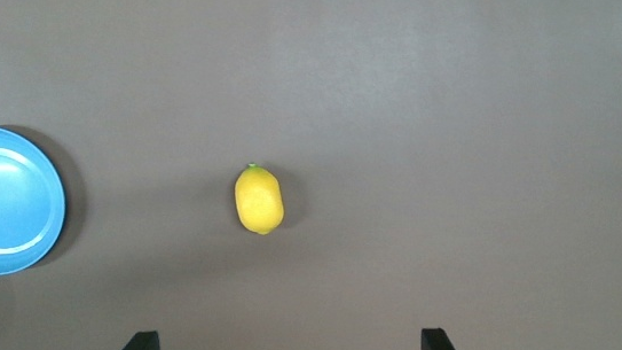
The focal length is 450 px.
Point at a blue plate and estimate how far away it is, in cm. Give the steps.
Position in the image: (6, 184)
Edges: (8, 131), (8, 272)
Size in pixels = 272 − 131 = 141 px
Real size ≈ 18.6 cm
Distance = focal length × real size / size in pixels = 450 × 18.6 / 141 = 59.4 cm
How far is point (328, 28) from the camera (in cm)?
58.5
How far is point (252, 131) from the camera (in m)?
0.60
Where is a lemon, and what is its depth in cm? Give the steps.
Position in the image: (258, 200)
Edges: (252, 163), (264, 233)
Size in pixels = √((264 − 252)² + (233 − 163)²) = 71 px
Real size ≈ 9.1 cm
Distance = focal length × real size / size in pixels = 450 × 9.1 / 71 = 57.7 cm
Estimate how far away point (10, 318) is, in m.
0.61
